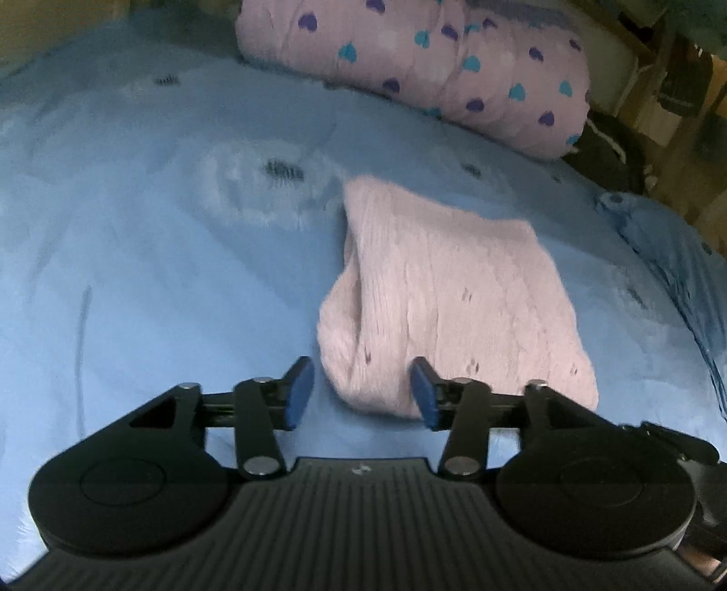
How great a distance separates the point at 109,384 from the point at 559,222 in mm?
668

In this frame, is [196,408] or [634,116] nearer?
[196,408]

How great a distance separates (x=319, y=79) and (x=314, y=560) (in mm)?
781

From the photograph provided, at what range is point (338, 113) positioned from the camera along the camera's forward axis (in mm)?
537

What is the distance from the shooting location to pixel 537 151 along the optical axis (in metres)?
0.722

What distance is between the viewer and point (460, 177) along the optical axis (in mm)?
517

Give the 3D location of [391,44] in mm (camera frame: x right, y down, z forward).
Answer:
(55, -478, 552)

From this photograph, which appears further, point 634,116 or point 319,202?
point 634,116

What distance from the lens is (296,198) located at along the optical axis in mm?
326

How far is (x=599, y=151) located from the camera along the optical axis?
0.894m

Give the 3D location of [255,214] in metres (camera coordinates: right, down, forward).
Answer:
(-0.097, -0.064, 0.292)

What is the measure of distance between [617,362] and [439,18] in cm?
69.8

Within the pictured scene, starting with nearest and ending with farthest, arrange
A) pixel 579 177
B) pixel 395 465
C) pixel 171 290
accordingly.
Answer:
pixel 395 465, pixel 171 290, pixel 579 177

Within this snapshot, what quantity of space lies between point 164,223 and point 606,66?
158.2cm

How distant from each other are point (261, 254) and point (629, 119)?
5.032 ft

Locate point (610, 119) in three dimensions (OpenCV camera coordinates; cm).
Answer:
(94.4, -63.7, 93.3)

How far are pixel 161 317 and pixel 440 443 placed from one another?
0.665ft

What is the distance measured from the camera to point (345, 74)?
61.4 centimetres

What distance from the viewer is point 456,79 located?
1.951 ft

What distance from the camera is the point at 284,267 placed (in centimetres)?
26.3

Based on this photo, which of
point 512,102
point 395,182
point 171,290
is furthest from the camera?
point 512,102

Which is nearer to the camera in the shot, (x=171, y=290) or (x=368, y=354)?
(x=368, y=354)

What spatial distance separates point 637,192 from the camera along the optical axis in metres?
0.891
